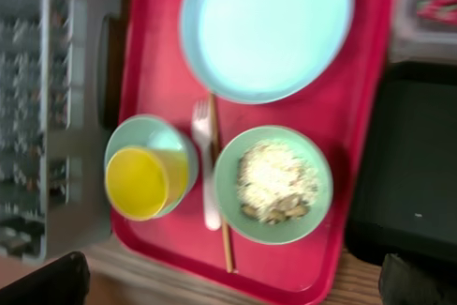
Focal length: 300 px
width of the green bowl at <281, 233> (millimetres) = 123
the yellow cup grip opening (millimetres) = 86
